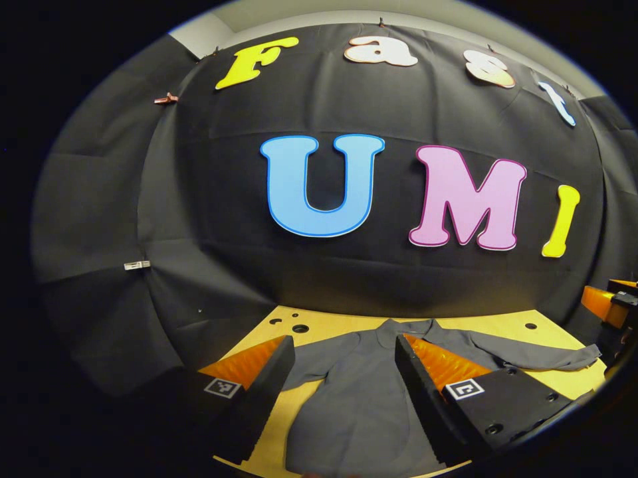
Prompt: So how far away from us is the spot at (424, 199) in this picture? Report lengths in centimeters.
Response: Roughly 47.5 centimeters.

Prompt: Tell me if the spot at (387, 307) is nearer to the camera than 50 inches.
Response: Yes

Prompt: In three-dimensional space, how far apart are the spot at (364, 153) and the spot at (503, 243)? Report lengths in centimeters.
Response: Straight line: 48.9 centimeters.

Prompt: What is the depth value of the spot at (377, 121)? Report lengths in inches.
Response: 17.5 inches or so.

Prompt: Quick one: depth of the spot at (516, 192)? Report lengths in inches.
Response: 15.2 inches.

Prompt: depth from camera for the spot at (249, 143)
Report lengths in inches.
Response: 21.2 inches.

